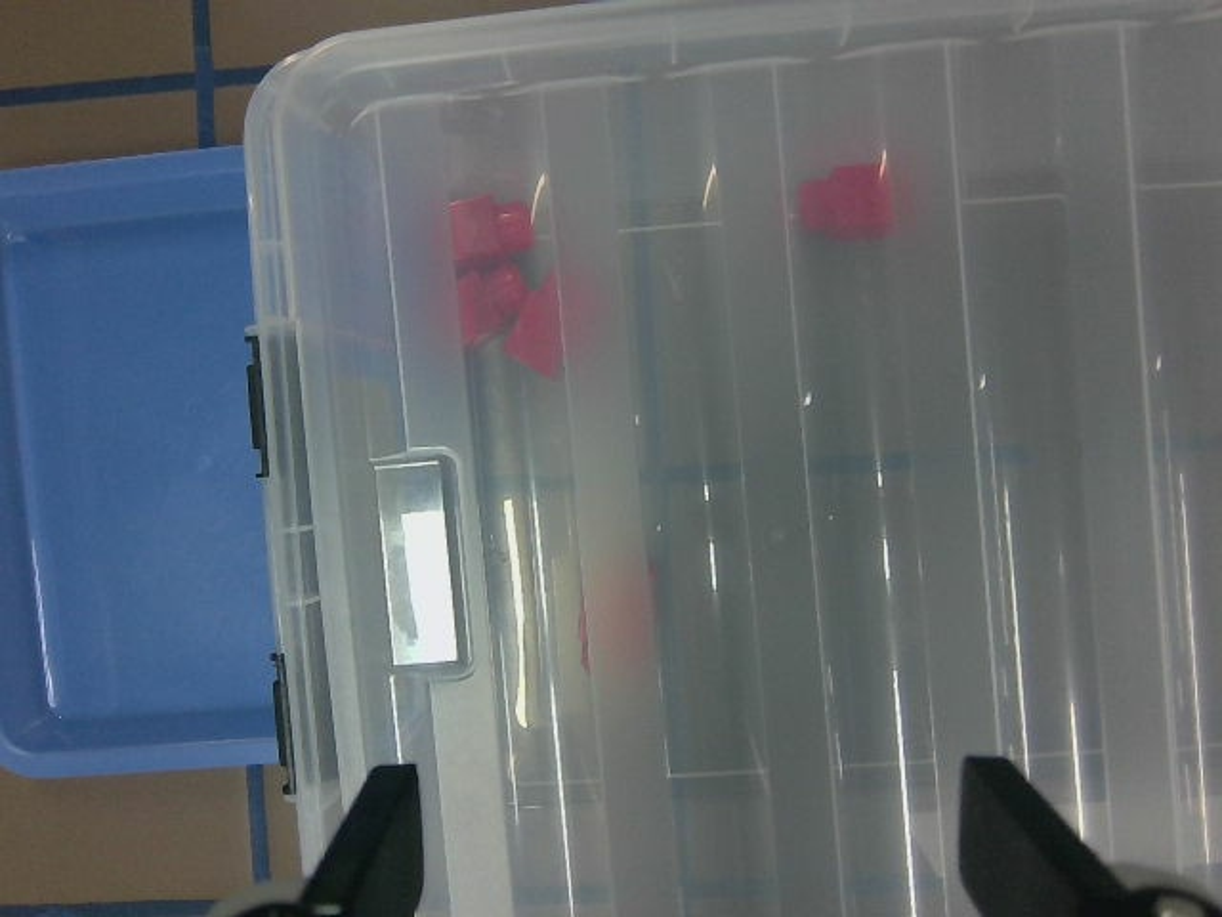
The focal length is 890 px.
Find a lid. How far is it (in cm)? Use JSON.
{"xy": [138, 640], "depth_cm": 50.9}
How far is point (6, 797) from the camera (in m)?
0.52
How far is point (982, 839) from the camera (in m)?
0.14
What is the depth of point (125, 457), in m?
0.51
